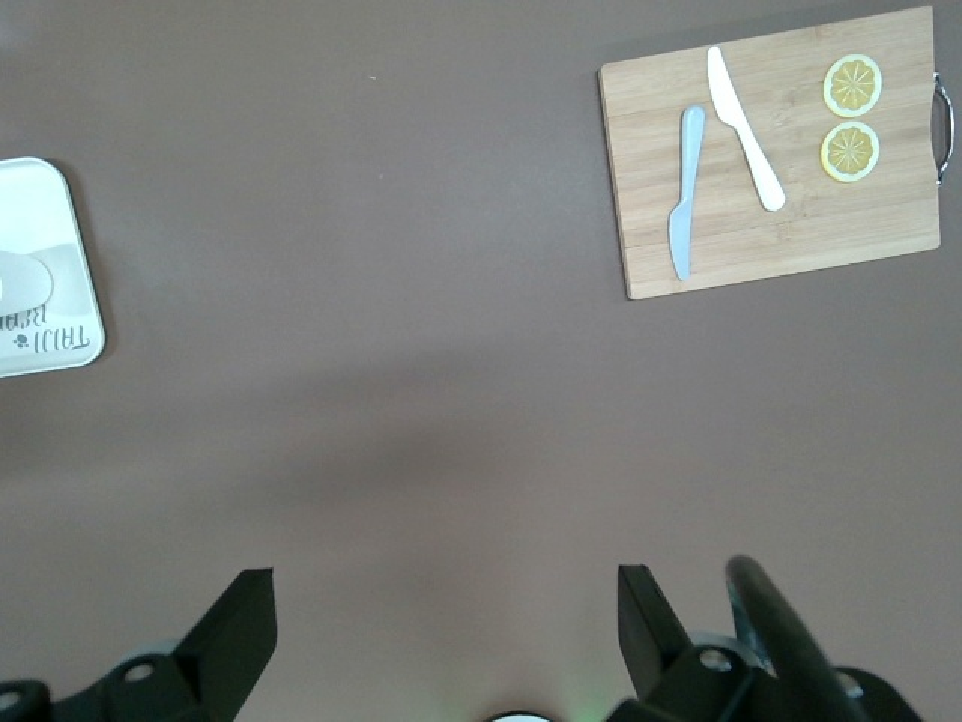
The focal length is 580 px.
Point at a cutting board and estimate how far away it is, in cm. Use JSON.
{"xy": [877, 217], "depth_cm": 60.0}
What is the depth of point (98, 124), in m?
0.60
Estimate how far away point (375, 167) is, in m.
0.60
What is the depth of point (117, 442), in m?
0.65
